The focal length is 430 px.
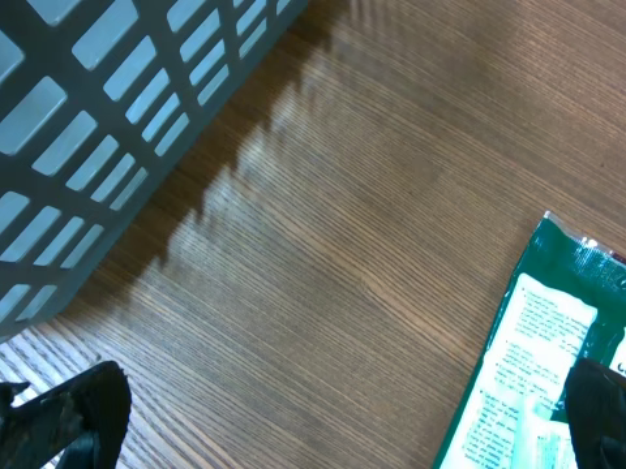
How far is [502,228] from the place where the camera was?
0.274m

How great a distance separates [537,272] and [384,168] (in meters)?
0.121

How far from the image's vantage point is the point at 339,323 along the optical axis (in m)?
0.264

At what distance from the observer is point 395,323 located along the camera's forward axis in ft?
0.862

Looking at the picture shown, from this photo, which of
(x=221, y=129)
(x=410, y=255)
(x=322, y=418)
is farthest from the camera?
(x=221, y=129)

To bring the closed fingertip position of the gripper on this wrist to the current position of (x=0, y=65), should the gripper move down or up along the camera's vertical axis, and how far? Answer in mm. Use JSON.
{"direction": "up", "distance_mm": 81}

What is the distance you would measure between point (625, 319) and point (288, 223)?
22.2 centimetres

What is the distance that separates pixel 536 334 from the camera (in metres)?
0.247

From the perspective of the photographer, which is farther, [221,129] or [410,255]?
[221,129]

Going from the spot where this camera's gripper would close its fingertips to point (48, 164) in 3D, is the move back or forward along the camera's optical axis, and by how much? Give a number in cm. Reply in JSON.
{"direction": "forward", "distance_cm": 6.9}

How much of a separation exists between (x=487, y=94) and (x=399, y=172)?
91 mm

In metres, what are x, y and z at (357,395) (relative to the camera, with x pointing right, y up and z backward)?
(0.028, -0.097, -0.254)

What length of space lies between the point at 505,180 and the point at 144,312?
9.87 inches

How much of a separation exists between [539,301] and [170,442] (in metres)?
0.237

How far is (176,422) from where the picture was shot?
254 mm

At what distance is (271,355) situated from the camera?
0.855ft

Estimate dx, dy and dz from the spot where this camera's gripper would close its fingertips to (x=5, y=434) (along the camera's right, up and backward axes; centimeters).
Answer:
(-5.4, 0.4, 2.8)

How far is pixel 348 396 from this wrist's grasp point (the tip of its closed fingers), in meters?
0.172

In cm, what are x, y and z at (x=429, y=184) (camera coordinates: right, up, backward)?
(8.0, 3.4, -28.2)

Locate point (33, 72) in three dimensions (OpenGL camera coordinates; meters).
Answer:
(-0.083, 0.049, -0.134)

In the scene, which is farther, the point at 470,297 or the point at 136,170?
the point at 470,297

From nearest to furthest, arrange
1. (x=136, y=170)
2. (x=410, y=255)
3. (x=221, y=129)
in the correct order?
(x=136, y=170) < (x=410, y=255) < (x=221, y=129)

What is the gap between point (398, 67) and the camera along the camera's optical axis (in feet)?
0.992

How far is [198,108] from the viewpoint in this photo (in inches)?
9.71

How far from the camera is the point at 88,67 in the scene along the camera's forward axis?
15.2 cm

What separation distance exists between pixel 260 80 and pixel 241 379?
20.1 centimetres
